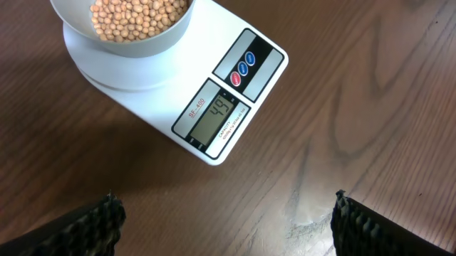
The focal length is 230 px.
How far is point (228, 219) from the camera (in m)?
0.234
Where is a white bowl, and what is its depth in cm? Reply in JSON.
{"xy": [73, 11], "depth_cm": 18.8}
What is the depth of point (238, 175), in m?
0.243
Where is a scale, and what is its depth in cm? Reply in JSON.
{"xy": [195, 88], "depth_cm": 23.6}
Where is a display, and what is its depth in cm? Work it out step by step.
Pixel: (217, 113)
Edge pixels: (198, 140), (227, 100)
Size in pixels = √((227 − 198)² + (140 − 100)²) = 49 px
Physical size ≈ 5.1 cm
Distance from the camera = focal length × physical size / size in pixels = 230 × 5.1 / 49 = 23.9 cm
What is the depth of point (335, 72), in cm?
27.7
